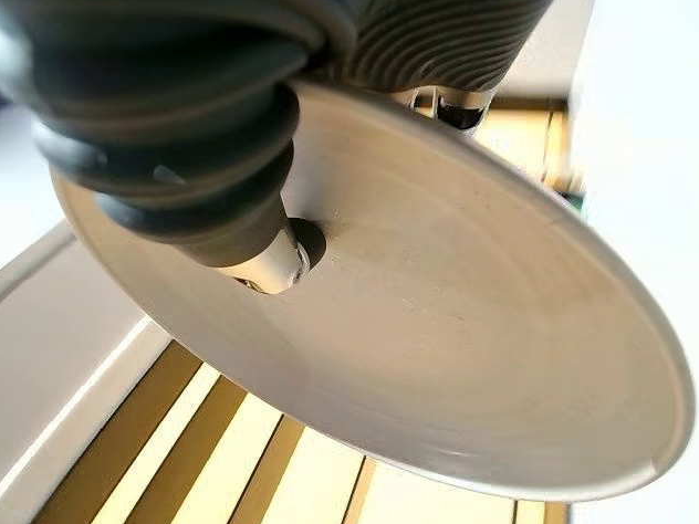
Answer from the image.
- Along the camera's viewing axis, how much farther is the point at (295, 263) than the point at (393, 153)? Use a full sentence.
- From the viewpoint, the point at (295, 263) is farther than the point at (393, 153) by approximately 0.030 metres.
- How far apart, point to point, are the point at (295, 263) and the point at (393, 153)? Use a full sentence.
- From the point at (295, 263) to the point at (393, 153) it is 0.045 metres.
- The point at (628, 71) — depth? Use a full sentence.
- The estimated depth of the point at (628, 71) from the camera is 0.627 metres.
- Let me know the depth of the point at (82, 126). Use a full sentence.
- The point at (82, 126) is at a depth of 0.044 metres.
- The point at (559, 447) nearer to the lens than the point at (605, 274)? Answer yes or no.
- No.
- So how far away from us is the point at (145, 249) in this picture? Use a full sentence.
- The point at (145, 249) appears at a camera distance of 0.143 metres.
